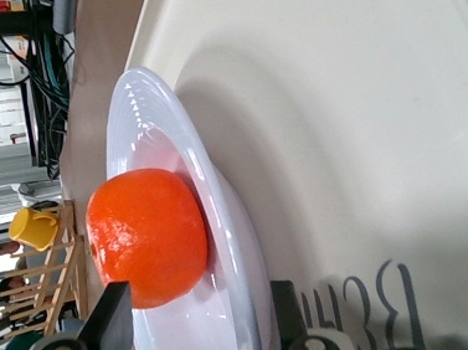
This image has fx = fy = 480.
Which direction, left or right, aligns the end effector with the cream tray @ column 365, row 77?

Right.

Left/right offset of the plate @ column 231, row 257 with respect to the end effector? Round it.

1 cm to the right.

